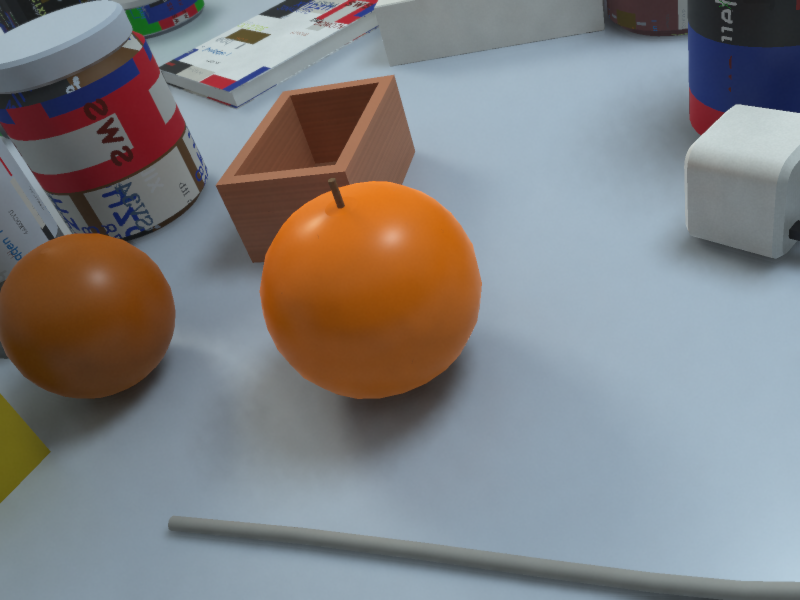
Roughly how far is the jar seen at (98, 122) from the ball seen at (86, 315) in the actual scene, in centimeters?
13.9 cm

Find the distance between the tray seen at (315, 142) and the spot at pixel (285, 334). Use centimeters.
19.6 cm

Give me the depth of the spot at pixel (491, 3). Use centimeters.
46.7 cm

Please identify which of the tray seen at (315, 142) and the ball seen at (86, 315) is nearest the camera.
the ball

